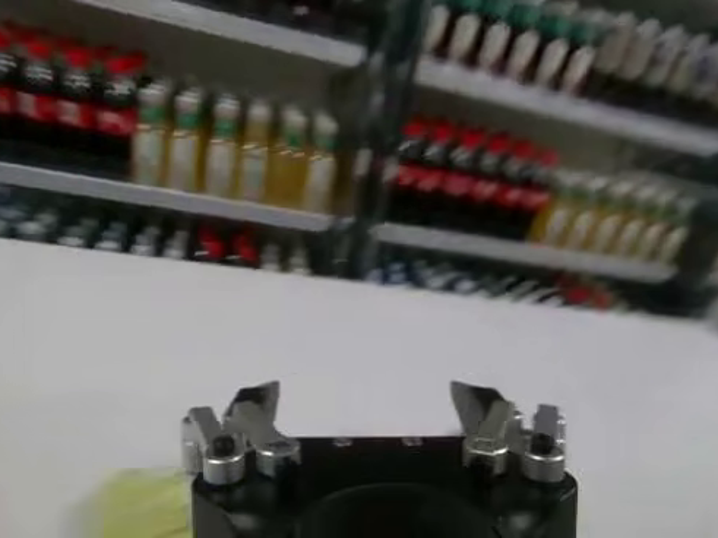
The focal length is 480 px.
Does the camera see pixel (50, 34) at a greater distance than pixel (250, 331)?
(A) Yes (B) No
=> A
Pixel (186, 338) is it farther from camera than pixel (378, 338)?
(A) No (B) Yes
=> A
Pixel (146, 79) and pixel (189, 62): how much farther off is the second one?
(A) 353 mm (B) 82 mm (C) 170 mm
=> C
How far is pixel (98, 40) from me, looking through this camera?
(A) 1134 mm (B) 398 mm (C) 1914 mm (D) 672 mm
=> A
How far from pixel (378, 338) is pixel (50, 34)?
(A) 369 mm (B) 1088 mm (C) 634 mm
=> B
